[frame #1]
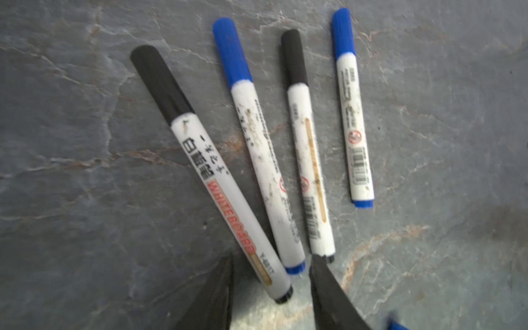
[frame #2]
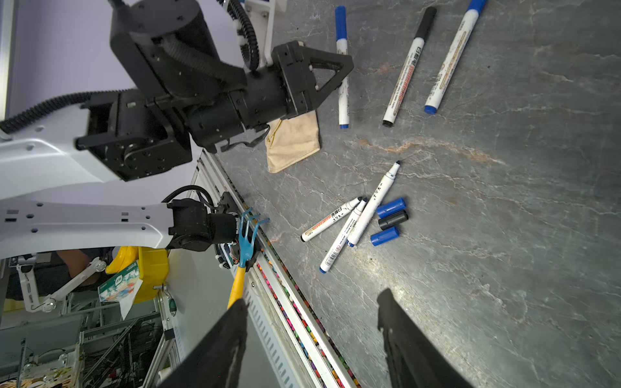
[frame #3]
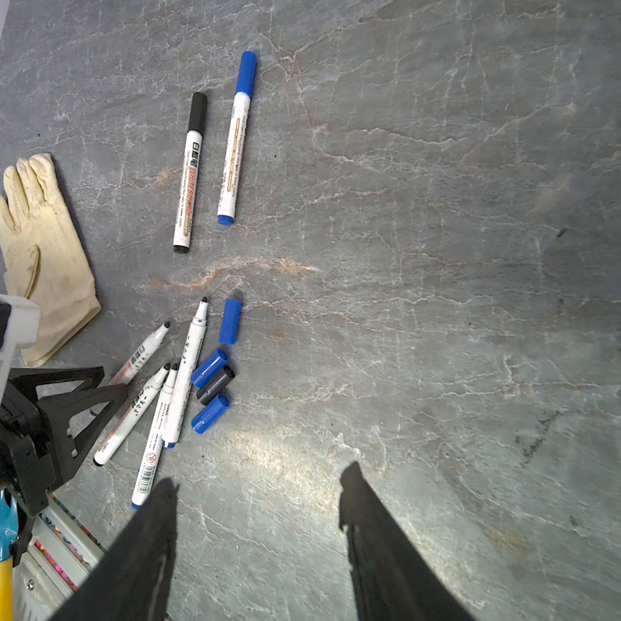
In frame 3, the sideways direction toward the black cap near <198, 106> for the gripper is left.
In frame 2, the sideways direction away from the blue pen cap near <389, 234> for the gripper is left.
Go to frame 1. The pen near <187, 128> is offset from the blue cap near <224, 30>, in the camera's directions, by 14 mm left, 53 mm down and 14 mm back.
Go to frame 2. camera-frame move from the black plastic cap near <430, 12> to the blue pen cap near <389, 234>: 48 mm left, 251 mm down and 4 mm forward
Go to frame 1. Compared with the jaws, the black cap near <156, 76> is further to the left in the image.
